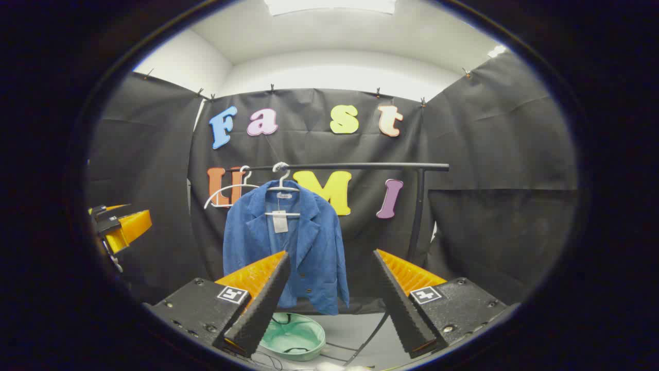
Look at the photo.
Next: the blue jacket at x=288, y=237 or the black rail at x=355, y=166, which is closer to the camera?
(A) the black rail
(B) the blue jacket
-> A
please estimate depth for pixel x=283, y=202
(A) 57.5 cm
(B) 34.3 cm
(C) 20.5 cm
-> A
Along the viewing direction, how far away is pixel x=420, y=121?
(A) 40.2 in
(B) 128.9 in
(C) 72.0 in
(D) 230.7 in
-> A
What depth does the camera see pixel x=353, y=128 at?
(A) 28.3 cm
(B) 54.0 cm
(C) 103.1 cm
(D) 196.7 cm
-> C
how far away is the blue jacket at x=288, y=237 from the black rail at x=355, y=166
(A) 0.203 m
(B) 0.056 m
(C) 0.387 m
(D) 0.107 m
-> C
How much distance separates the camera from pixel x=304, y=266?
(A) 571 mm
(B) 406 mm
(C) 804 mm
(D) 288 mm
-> A
